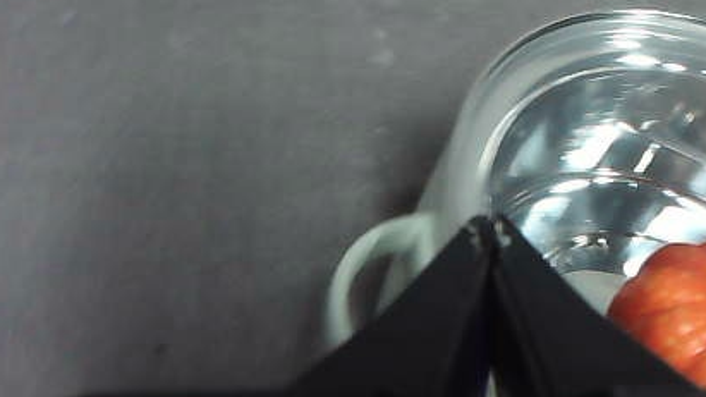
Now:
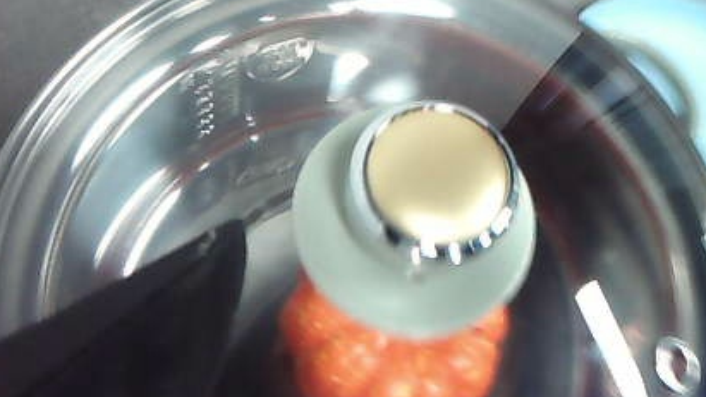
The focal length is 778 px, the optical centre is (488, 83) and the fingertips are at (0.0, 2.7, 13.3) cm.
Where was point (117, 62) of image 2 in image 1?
[564, 42]
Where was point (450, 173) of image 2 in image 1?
out of view
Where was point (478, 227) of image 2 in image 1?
out of view
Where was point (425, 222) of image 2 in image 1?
out of view
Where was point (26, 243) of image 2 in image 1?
[483, 131]
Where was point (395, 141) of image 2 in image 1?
out of view
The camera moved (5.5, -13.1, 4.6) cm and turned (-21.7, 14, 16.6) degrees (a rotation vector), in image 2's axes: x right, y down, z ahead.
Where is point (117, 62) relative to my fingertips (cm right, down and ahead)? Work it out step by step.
Same point in image 1: (564, 42)
Lens distortion: small
Corrected for the turn = (564, 42) rotated by (21.7, -14, -16.6) degrees = (308, -268)
Disparity in y = -268 − 62 = -330 px
Pixels from centre = -268 − 83 = -351 px
Depth = (focal length × move down − pixels from centre × move ahead) / disparity = (778 × (-13.1) − (-351) × 4.6) / (-330) = (-10191.8 − (-1614.6)) / (-330) = -8577.2 / (-330) = 26.0 cm
Right of the camera = (x − centre x) × depth / focal length = (117 − 488) × 26.0 / 778 = -12.4 cm
Down from the camera = (y − centre y) × depth / focal length = (62 − 83) × 26.0 / 778 = -0.7 cm
From the fingertips = (right, down, depth) − fingertips = (-12.4, -0.7, 26.0) − (0.0, 2.7, 13.3) = (-12.4, -3.4, 12.7) cm
Between the fingers? no
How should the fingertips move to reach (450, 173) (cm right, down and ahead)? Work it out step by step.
Same point in image 1: out of view, so can't triangulate
Depth ≈ 20.6 cm
Right of the camera = (x − centre x) × depth / focal length = (450 − 488) × 20.6 / 778 = -1.0 cm
Down from the camera = (y − centre y) × depth / focal length = (173 − 83) × 20.6 / 778 = 2.4 cm
From the fingertips = (right, down, depth) − fingertips = (-1.0, 2.4, 20.6) − (0.0, 2.7, 13.3) = (-1.0, -0.3, 7.3) cm
Between the fingers? no
